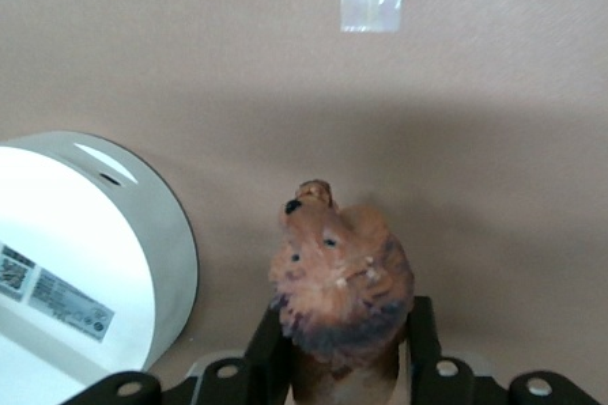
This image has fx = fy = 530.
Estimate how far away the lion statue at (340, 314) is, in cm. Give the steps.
Real size ≈ 2.9 cm
Opposite edges: (279, 314), (407, 314)
Apparent size = 407 - 279 = 128 px
Depth = focal length · real size / apparent size = 530 · 2.9 / 128 = 12.0 cm
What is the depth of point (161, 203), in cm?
21.6
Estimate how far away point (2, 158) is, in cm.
19.2
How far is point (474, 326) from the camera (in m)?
0.221
